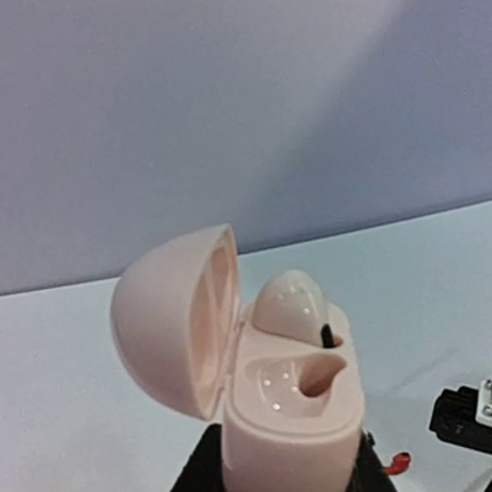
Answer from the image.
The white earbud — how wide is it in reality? ~0.012 m
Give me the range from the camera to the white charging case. ~0.068 m
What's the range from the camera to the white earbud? ~0.081 m
